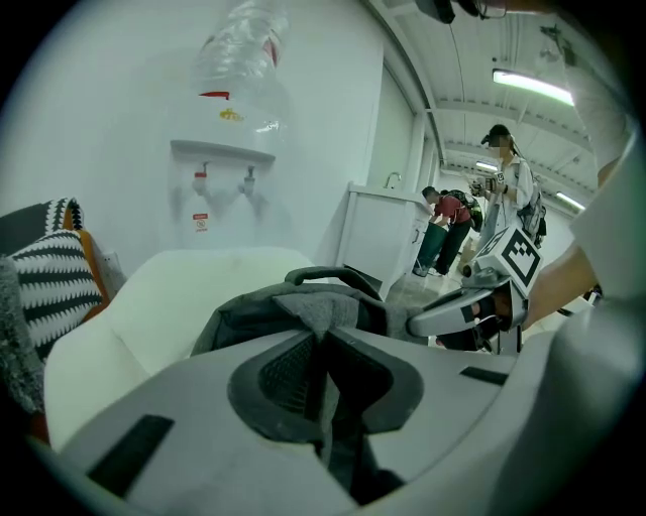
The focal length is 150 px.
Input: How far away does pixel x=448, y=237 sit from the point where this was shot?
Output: About 5.2 feet
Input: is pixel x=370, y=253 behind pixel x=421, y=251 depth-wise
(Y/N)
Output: N
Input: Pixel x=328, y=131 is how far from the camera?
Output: About 2.5 feet
